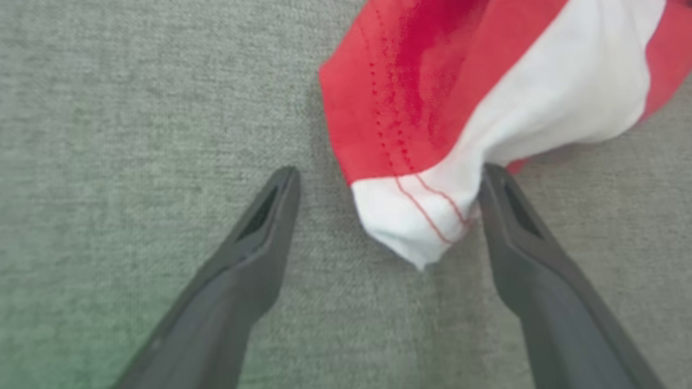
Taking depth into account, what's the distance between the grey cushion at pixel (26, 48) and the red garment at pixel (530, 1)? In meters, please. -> Best guess: 0.113 m.
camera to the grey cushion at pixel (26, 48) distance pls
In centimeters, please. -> Approximately 10.0 cm.
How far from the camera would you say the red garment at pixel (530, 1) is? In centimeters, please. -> It's about 9.7 cm away.
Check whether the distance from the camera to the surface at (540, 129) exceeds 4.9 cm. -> yep
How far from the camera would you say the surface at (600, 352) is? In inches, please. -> Roughly 2.4 in.
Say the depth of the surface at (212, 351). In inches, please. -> It's 2.7 in away.
